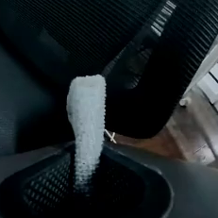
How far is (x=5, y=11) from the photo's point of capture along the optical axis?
0.16m

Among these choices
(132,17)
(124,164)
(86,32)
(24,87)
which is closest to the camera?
(124,164)

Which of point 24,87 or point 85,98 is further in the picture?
point 24,87

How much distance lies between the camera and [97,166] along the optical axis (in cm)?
9.3

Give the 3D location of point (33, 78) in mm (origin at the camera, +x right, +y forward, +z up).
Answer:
(-117, 199, 43)

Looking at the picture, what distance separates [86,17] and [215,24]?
5.28 inches

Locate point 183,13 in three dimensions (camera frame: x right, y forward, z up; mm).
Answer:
(75, 110, 84)

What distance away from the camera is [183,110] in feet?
4.10

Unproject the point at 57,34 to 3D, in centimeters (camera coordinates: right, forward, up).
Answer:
(-6.7, 15.9, 9.5)

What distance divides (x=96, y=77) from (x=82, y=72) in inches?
3.30

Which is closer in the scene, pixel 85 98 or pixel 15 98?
pixel 85 98

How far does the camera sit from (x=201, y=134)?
1.18 m

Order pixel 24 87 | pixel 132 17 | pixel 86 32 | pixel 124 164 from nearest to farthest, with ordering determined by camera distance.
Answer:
pixel 124 164
pixel 132 17
pixel 86 32
pixel 24 87

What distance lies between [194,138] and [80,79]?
1245 mm

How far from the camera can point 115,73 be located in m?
0.16

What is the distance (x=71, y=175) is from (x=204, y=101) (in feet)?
6.35

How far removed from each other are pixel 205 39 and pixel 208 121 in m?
1.58

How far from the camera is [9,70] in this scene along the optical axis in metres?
0.18

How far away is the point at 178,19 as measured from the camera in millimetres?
113

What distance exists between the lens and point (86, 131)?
0.09 meters

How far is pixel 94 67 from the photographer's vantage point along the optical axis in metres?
0.17

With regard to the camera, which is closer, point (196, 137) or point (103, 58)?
point (103, 58)

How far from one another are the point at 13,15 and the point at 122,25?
0.18 meters
